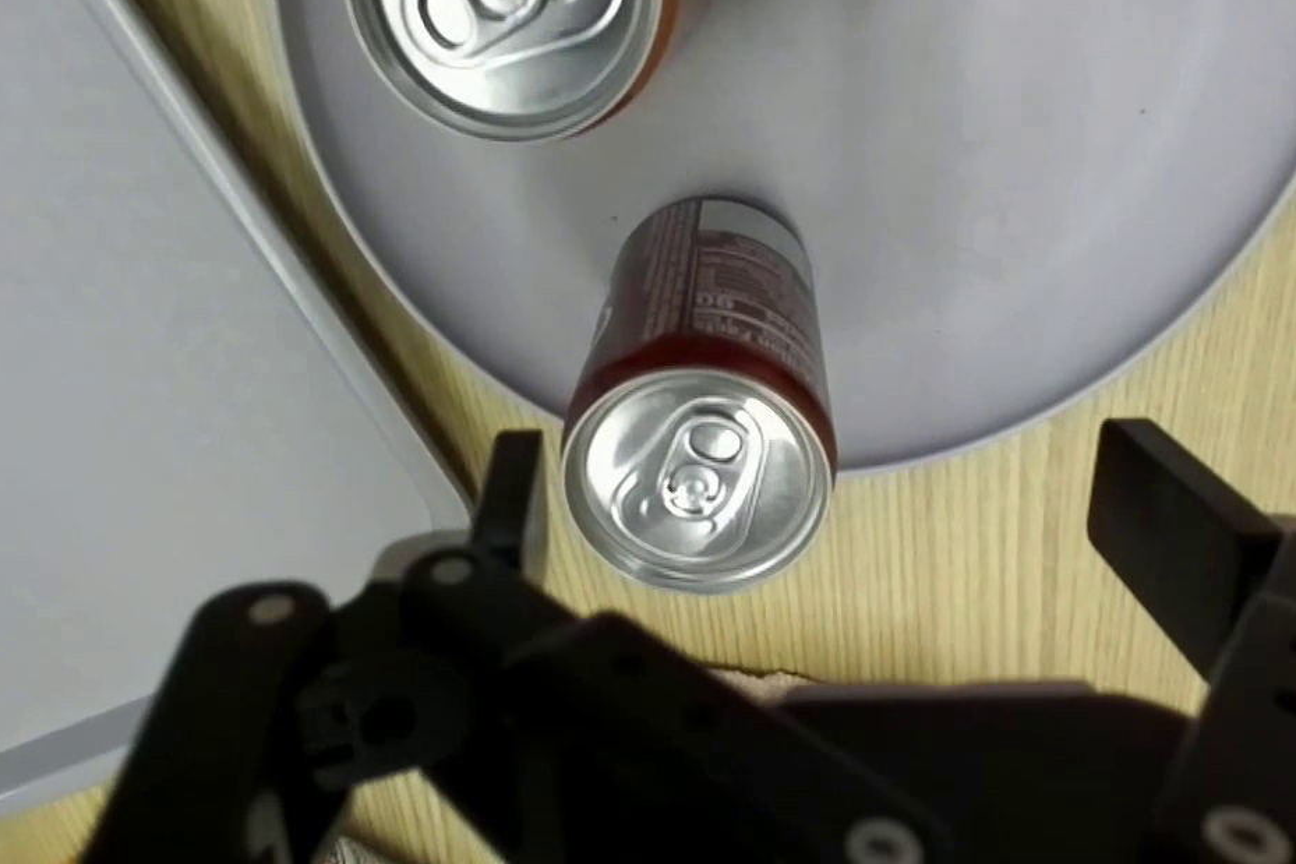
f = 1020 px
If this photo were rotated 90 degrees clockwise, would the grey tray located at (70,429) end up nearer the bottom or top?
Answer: top
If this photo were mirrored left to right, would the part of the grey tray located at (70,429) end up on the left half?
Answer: no
